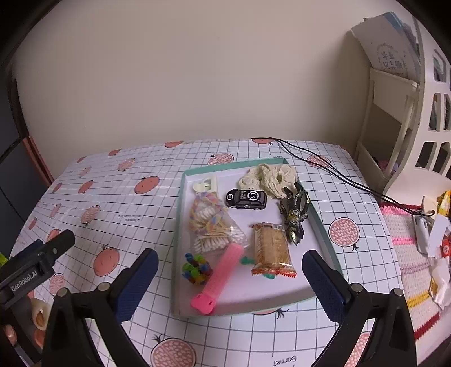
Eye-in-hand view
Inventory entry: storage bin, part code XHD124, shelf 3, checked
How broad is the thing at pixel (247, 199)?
About 3.4 centimetres.

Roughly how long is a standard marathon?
A standard marathon is about 42.2 kilometres long.

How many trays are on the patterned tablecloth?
One

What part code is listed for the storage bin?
XHD124

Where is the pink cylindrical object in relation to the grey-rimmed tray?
The pink cylindrical object is lying in the tray.

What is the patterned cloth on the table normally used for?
Covering and protecting a table

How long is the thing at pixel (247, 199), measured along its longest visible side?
About 7.5 centimetres.

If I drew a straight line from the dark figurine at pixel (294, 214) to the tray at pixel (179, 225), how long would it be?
About 19.4 centimetres.

